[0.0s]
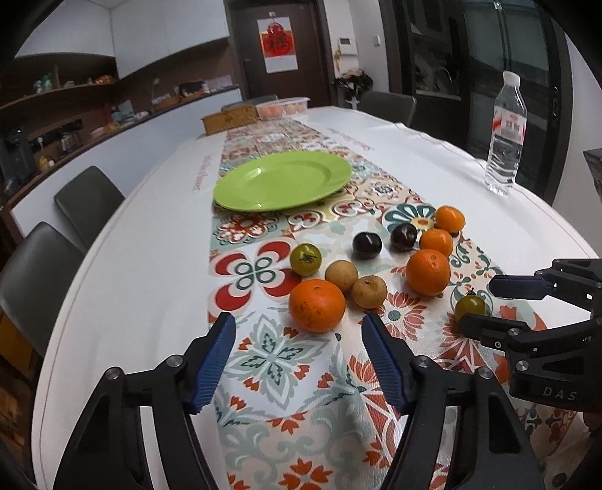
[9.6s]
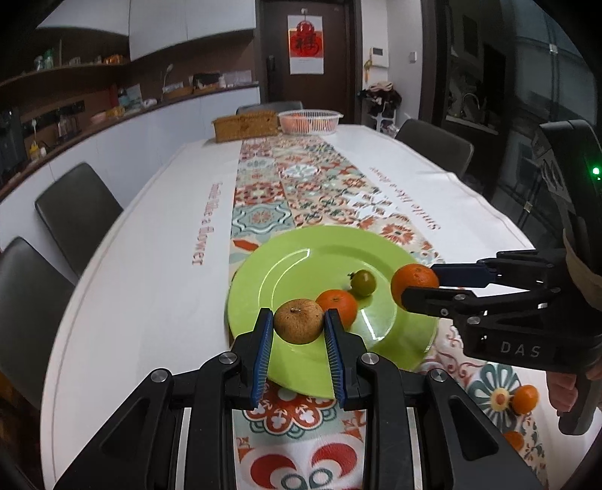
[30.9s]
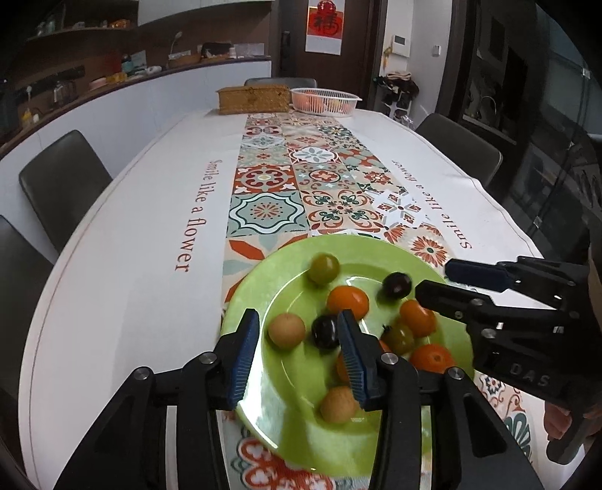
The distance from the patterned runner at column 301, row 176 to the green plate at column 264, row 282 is 228 millimetres.
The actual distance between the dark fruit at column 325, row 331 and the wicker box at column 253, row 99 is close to 793 millimetres.
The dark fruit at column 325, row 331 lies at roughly 161 millimetres from the camera.
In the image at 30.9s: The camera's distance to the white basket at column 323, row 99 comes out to 639 millimetres.
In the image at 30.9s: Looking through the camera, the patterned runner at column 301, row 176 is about 362 millimetres away.
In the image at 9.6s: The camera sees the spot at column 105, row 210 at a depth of 706 millimetres.
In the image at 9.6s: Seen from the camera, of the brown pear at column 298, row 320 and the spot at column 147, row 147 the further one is the spot at column 147, row 147.
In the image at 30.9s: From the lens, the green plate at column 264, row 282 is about 195 millimetres away.
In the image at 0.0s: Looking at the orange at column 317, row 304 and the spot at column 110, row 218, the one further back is the spot at column 110, row 218.
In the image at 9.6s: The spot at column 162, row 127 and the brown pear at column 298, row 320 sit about 1966 millimetres from each other.
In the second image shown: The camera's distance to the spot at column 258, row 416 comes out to 156 millimetres.
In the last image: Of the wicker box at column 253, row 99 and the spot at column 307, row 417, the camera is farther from the wicker box at column 253, row 99.
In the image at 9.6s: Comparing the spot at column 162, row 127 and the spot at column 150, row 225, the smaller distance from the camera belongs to the spot at column 150, row 225.
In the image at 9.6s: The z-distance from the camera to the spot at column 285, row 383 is 160 millimetres.
